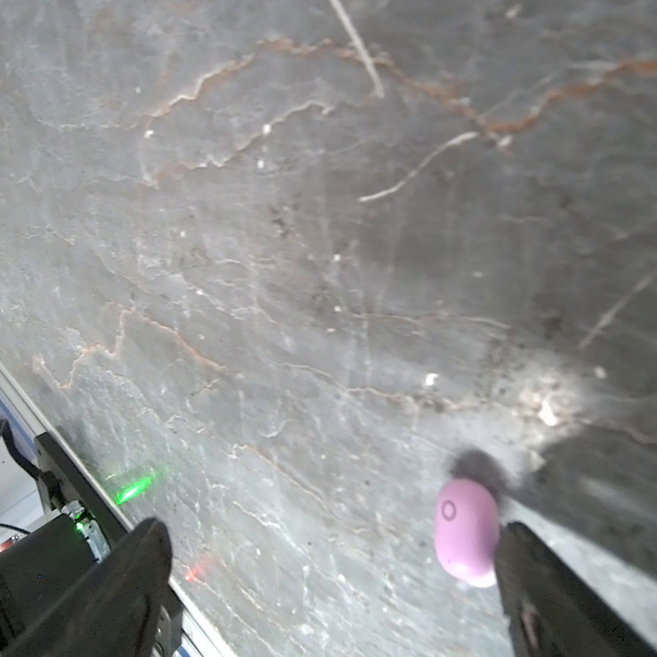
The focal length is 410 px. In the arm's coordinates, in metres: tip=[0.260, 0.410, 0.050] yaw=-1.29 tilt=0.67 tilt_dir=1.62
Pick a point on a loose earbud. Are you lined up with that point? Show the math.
Loose earbud: at (467, 531)
Where the gripper would land, going straight down: (407, 453)
Offset right in the picture ≈ 0.023 m
Offset up in the picture ≈ -0.007 m
Picture right, in the arm's axes = (cos(yaw), sin(yaw)) = (cos(-1.29), sin(-1.29)) = (0.277, -0.961)
Picture up, in the arm's axes = (-sin(yaw), cos(yaw)) = (0.961, 0.277)
Move = offset right * picture right + offset up * picture up = 0.023 * (0.277, -0.961) + (-0.007) * (0.961, 0.277) = (0.000, -0.024) m
Target = tip + move = (0.260, 0.410) + (0.000, -0.024) = (0.260, 0.386) m
Length of the move = sqrt(0.000^2 + (-0.024)^2) = 0.024 m
Lined up (within 0.02 m)? 0.024 >= 0.02, so no
